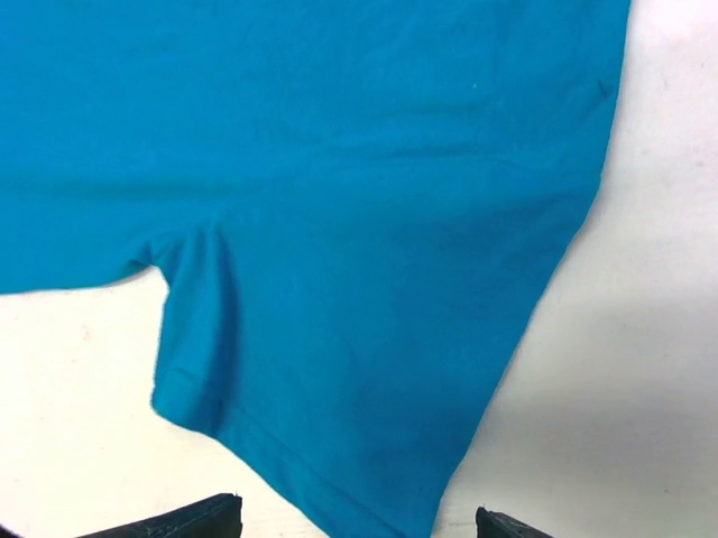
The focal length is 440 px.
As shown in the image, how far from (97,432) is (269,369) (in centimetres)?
11.8

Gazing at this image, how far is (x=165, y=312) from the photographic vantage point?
0.733ft

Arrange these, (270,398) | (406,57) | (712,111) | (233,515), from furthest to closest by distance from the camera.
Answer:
(270,398) > (406,57) > (712,111) > (233,515)

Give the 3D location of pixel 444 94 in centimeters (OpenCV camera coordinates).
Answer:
(3.6, -7.1, 18.0)

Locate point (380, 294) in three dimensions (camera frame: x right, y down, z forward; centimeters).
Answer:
(1.1, 1.2, 19.3)

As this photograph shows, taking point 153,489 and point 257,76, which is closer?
point 257,76

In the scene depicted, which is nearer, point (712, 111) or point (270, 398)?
point (712, 111)

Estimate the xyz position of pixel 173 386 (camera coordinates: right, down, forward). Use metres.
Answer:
(-0.095, 0.062, 0.228)

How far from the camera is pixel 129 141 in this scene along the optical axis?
220 millimetres

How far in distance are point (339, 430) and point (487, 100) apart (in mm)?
159

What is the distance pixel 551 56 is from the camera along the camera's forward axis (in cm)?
16.7

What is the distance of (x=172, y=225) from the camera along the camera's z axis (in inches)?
8.65

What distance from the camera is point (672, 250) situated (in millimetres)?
155

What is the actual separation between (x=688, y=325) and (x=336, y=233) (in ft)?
0.458

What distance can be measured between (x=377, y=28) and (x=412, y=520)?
22.1 centimetres

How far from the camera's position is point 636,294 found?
0.161 metres

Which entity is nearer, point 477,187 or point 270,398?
point 477,187

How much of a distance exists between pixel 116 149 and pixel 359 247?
13.7 cm

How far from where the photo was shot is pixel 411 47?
7.10 inches

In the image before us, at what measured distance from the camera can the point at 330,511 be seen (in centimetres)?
21.8

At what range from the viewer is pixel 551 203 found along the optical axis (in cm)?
17.1

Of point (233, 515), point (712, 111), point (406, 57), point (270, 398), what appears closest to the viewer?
point (233, 515)

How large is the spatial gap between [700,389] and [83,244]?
11.43 inches
